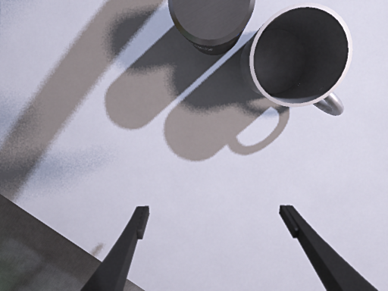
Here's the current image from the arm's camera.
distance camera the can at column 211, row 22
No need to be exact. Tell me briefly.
Approximately 7 inches.
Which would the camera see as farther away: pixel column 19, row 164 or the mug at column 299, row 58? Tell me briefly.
Pixel column 19, row 164 is further away.
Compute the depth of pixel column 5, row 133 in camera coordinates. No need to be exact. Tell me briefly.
Estimated at 14 inches.
